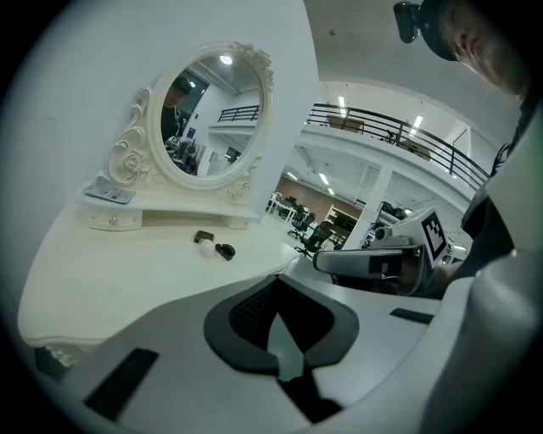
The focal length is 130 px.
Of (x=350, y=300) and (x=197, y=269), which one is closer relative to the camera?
(x=350, y=300)

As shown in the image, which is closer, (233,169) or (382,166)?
(233,169)

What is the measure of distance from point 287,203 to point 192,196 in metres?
4.740

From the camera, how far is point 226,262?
39.2 cm

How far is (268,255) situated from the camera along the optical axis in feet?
1.833

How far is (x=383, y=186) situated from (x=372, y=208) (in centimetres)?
48.4

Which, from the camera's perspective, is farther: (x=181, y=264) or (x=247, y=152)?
(x=247, y=152)

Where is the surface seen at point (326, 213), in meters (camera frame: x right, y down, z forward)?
(2.218, -0.052, 5.058)

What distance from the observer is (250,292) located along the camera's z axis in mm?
76

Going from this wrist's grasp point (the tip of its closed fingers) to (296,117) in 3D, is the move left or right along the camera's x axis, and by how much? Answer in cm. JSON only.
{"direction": "right", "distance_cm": 17.3}

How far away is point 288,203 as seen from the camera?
5.125 m

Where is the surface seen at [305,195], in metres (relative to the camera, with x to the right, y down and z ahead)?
(1.402, -0.803, 5.252)

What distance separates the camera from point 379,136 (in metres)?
2.246

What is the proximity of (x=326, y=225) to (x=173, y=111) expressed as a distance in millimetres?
3457

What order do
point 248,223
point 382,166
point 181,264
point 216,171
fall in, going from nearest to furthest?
point 181,264
point 216,171
point 248,223
point 382,166

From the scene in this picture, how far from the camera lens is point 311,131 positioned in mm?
2662

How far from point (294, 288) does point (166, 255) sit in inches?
14.80

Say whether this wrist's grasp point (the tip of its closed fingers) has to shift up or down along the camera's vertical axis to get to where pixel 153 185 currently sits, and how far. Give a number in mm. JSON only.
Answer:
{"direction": "up", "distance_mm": 161}

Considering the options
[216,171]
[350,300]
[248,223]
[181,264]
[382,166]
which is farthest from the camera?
[382,166]

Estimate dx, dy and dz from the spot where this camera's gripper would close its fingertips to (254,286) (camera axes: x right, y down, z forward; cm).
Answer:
(-2.1, -0.2, -2.7)

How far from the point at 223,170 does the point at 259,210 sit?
46.1 centimetres

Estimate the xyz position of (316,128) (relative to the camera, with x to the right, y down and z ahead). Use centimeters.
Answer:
(102.5, -203.0, 260.3)

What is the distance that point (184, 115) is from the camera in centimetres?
35.2

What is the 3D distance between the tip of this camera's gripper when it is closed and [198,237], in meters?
0.401

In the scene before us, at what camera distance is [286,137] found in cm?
84.8

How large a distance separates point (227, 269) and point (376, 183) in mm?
2819

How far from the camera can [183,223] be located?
476 millimetres
